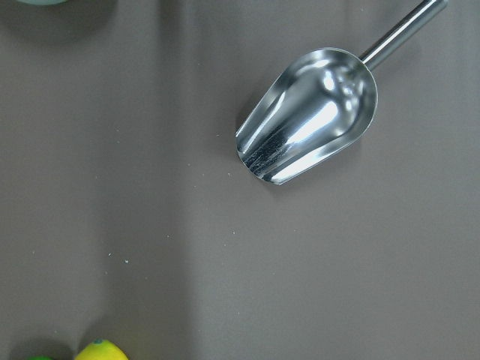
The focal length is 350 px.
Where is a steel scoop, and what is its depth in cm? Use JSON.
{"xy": [307, 116], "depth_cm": 34.8}
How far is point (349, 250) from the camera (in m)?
0.375
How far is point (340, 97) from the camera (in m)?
0.347
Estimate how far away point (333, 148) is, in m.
0.345
